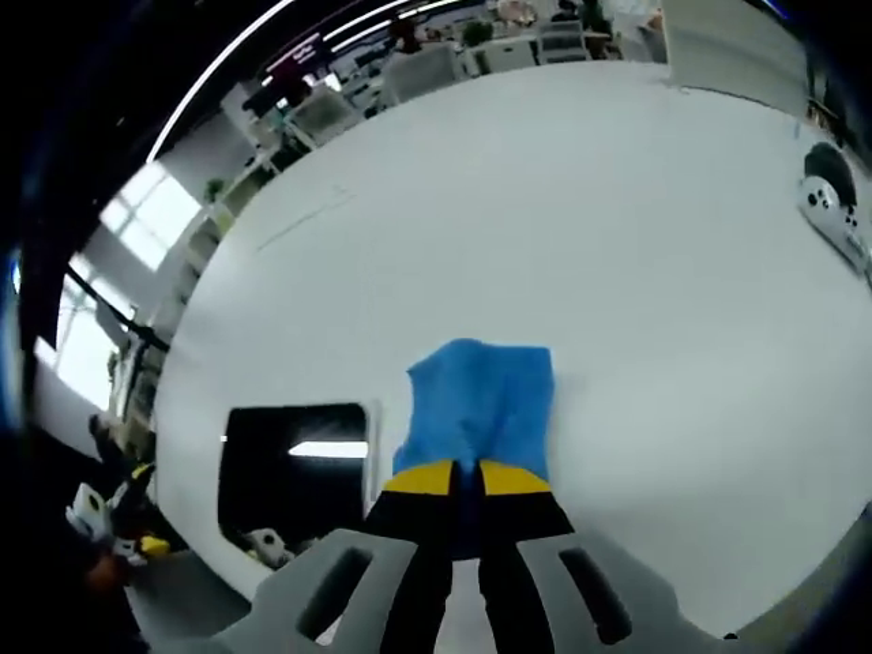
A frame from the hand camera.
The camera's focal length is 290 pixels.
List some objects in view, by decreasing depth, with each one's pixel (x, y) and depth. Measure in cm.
1. white office chair: [326, 113], 141.4 cm
2. black tablet: [299, 473], 18.5 cm

